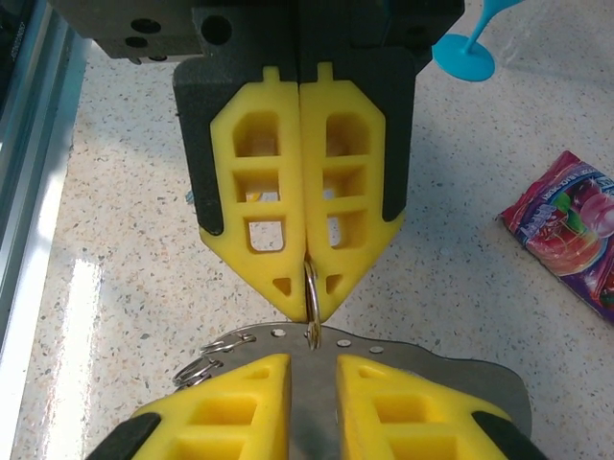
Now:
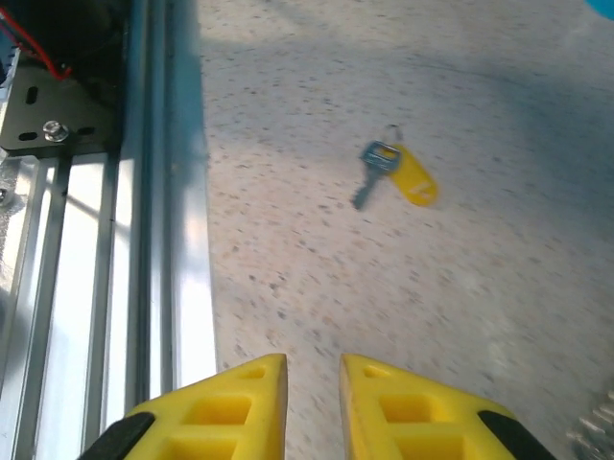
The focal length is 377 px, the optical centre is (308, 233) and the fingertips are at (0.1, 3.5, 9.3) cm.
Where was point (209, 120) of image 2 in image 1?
[80, 118]
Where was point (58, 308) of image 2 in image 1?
out of view
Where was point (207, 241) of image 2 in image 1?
[56, 218]
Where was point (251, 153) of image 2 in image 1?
[110, 149]
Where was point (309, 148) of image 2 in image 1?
[162, 149]
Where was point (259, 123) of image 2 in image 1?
[124, 125]
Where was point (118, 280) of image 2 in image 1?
out of view
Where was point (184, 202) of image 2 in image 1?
[46, 184]
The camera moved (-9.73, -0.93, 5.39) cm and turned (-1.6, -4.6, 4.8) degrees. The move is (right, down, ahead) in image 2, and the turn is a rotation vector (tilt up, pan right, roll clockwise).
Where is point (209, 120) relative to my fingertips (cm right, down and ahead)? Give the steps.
In image 1: (80, 118)
Lens distortion: small
With the camera's turn undone = (80, 118) rotated by (1.6, 4.6, -4.8) degrees = (109, 129)
Shift in x = 109 - 209 = -100 px
Pixels from centre = 109 - 308 = -199 px
Depth = (focal length * move right - pixels from centre * move ahead) / shift = (377 * (-9.73) - (-199) * 5.39) / (-100) = (-3668.21 - (-1072.61)) / (-100) = -2595.6 / (-100) = 26.0 cm
Right of the camera = (x - centre x) * depth / focal length = (209 - 308) * 26.0 / 377 = -6.8 cm
Down from the camera = (y - centre y) * depth / focal length = (120 - 233) * 26.0 / 377 = -7.8 cm
Offset = (right, down, depth) - fingertips = (-6.8, -7.8, 26.0) - (0.1, 3.5, 9.3) = (-6.9, -11.3, 16.7) cm
Is that point where the fingertips would close? no
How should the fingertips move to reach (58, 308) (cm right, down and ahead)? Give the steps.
In image 1: out of view, so can't triangulate
Depth: about 19.7 cm
Right of the camera: about -13.3 cm
Down from the camera: about 3.9 cm
Offset = (right, down, depth) - fingertips = (-13.3, 3.9, 19.7) - (0.1, 3.5, 9.3) = (-13.4, 0.4, 10.4) cm
Is that point where the fingertips would close? no
